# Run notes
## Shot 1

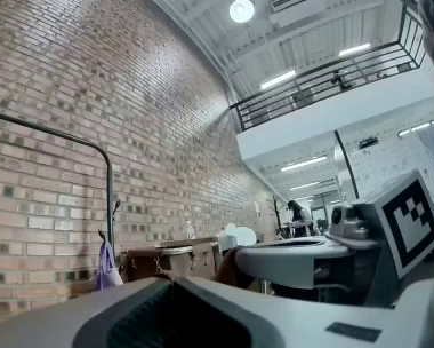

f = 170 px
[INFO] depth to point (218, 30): 408.9 cm
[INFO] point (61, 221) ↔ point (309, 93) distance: 467.1 cm
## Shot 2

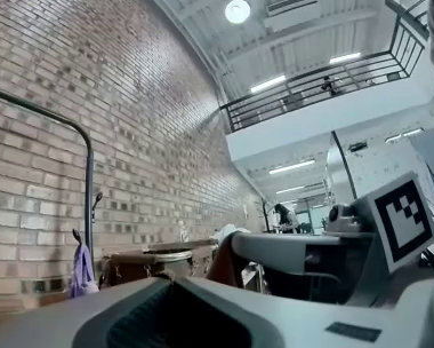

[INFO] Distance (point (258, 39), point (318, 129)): 341.5 cm
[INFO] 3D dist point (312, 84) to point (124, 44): 404.4 cm
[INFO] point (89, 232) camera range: 42.6 cm
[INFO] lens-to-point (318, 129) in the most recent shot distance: 325.8 cm
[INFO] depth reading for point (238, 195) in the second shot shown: 359.0 cm
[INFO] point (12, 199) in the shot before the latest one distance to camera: 38.3 cm
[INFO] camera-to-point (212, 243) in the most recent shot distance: 77.6 cm
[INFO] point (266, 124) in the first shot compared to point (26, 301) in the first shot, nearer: Point (26, 301) in the first shot
